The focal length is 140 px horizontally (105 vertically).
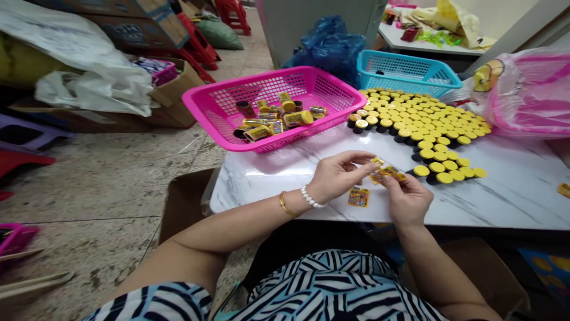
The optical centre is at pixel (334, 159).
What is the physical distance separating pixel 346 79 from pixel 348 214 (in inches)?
20.74

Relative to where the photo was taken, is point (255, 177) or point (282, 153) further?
point (282, 153)

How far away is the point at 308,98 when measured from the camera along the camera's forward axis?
0.462 metres

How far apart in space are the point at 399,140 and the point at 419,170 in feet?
0.455

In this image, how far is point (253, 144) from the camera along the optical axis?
0.823ft

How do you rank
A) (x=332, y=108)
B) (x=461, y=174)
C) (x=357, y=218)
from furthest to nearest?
(x=332, y=108)
(x=461, y=174)
(x=357, y=218)

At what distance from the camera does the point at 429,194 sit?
238 mm

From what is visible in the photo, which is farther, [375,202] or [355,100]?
[355,100]

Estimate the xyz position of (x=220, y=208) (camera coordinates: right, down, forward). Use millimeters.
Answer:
(-221, 126, 280)

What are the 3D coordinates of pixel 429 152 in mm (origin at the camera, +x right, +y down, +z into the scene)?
(228, -21, 345)

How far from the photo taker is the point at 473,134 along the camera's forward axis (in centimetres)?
40.0

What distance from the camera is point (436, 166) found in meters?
0.327

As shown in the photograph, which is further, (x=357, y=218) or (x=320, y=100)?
(x=320, y=100)

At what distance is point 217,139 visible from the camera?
0.251 m

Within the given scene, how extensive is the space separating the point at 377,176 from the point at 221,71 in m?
2.247

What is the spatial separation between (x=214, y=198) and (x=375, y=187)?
336 millimetres

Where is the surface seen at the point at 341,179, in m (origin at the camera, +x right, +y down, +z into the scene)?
(0.011, 0.038, 0.208)

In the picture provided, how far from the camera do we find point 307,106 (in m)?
0.445

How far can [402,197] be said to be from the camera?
0.231 m

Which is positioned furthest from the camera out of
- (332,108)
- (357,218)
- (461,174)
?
(332,108)

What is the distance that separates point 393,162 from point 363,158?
16.1 cm

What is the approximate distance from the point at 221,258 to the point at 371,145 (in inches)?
16.00

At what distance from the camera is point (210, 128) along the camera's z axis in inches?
10.24
